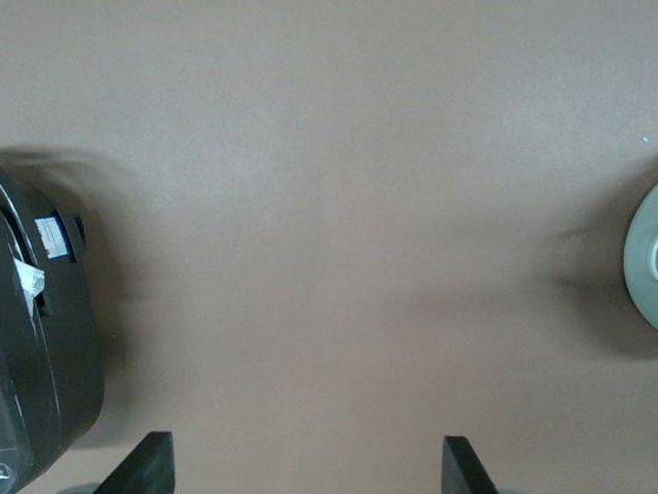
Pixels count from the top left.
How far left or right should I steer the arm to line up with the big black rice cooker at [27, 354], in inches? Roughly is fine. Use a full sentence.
To line the gripper up with the big black rice cooker at [27, 354], it needs to move 12in to the left.
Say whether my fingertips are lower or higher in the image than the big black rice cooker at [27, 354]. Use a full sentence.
In the image, the fingertips appear lower than the big black rice cooker at [27, 354].
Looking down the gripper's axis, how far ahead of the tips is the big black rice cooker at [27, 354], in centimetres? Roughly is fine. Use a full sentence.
Moving straight along its axis, the tool tip reaches the level of the big black rice cooker at [27, 354] after 29cm.
